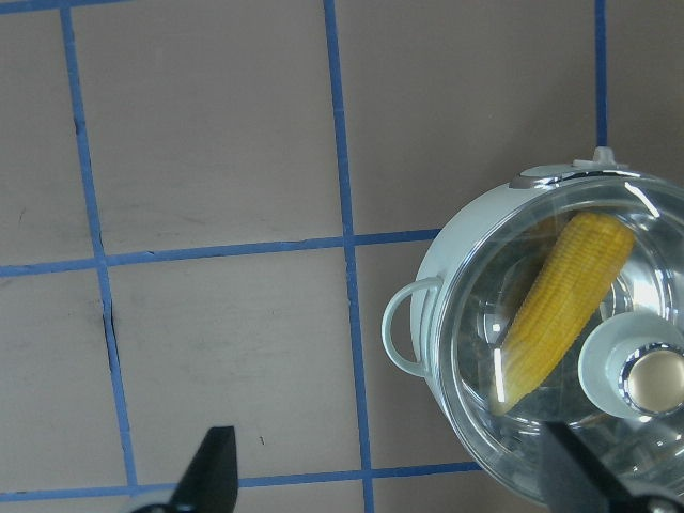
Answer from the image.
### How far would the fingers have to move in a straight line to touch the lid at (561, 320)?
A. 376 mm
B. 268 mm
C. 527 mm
B

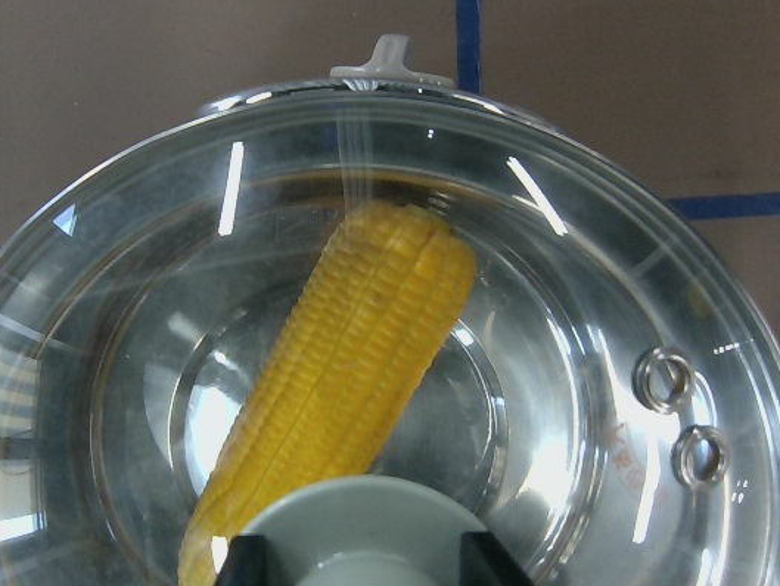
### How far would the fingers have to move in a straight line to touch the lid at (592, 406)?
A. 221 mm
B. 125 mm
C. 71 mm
B

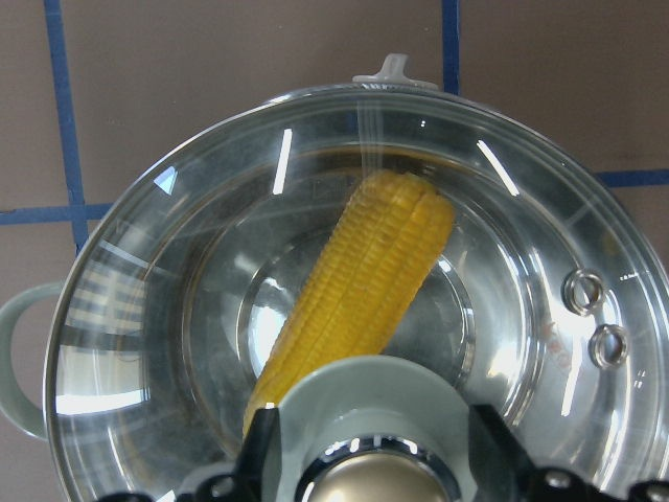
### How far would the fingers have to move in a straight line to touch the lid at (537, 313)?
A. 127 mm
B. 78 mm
A

